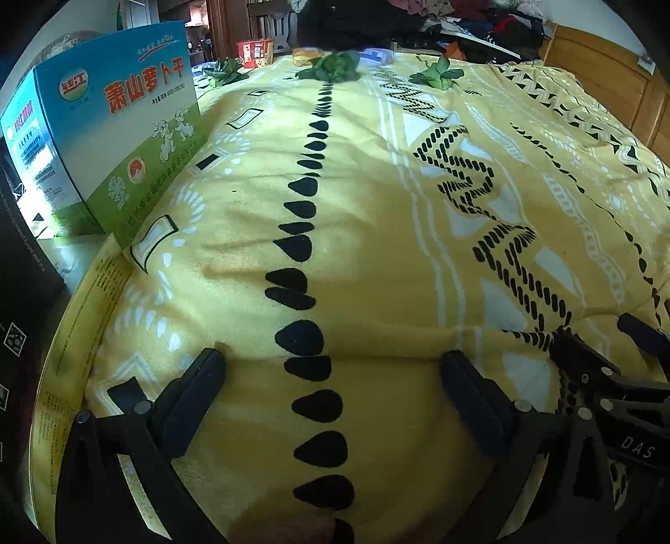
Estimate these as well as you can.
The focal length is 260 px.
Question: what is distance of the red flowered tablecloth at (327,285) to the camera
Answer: No red flowered tablecloth in view, so I can't say.

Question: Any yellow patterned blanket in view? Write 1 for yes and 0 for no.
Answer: 1

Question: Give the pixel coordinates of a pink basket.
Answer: This photo doesn't show any pink basket.

